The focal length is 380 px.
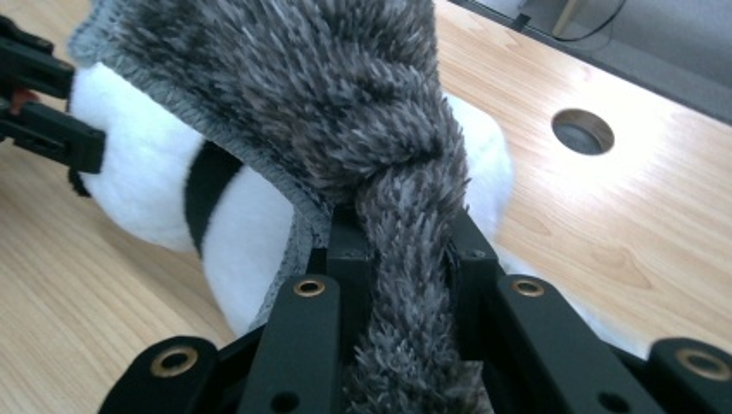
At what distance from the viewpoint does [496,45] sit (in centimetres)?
35.2

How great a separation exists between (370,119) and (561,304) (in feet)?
0.171

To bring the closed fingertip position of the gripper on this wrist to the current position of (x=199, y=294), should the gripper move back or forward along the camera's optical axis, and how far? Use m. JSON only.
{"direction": "forward", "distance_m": 0.109}

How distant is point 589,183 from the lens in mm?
275

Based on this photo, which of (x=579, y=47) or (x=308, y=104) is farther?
(x=579, y=47)

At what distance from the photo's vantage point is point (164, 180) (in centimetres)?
17.2

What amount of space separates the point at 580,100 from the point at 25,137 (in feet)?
1.237

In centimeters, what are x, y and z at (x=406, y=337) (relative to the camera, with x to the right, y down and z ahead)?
(0.8, 2.6, 7.5)

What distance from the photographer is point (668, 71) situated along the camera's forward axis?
132.2 centimetres

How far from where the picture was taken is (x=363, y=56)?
0.080 m

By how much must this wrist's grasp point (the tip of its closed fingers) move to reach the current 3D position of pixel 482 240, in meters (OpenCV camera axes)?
(0.017, 0.001, -0.030)

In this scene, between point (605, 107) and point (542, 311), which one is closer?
point (542, 311)

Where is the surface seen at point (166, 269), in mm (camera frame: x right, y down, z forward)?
(-121, 39, 228)

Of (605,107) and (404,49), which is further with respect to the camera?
(605,107)

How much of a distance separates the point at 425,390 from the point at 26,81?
0.856ft

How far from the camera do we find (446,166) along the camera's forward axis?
8.4cm

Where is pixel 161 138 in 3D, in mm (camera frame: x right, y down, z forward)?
(-92, -31, 169)

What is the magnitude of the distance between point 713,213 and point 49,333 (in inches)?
17.10

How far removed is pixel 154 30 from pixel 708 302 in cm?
31.7

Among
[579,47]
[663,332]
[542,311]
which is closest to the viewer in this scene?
[542,311]

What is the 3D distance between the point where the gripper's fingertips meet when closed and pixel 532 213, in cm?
18.3

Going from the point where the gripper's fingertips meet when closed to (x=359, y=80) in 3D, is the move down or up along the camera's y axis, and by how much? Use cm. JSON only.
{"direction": "up", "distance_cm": 3.4}

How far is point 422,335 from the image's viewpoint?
0.246 ft

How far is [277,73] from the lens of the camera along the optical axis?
0.077 meters

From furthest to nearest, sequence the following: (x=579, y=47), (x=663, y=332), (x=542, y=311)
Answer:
(x=579, y=47) → (x=663, y=332) → (x=542, y=311)

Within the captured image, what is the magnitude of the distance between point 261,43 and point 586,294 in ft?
0.784

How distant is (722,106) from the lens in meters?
1.251
